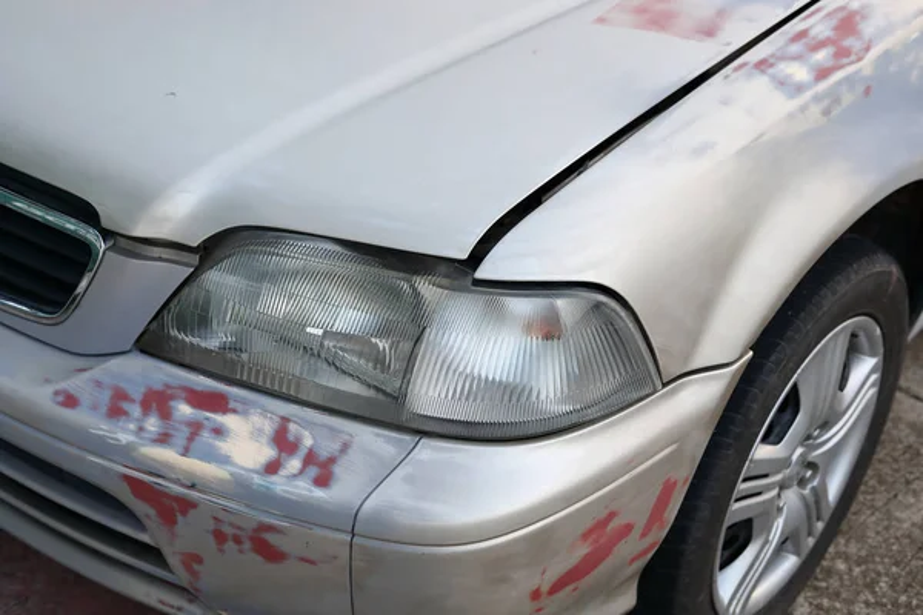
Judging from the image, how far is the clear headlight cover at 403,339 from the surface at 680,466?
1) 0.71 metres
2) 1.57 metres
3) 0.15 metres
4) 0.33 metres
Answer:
4
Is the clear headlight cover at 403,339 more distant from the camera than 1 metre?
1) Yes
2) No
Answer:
1
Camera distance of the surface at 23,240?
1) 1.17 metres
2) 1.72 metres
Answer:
2
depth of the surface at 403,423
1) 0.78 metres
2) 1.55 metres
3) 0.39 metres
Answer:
2
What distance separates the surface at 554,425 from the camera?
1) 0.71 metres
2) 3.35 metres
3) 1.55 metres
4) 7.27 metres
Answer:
3
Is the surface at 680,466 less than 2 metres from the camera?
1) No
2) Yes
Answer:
2
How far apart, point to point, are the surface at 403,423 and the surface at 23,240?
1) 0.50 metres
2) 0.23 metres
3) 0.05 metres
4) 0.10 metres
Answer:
1
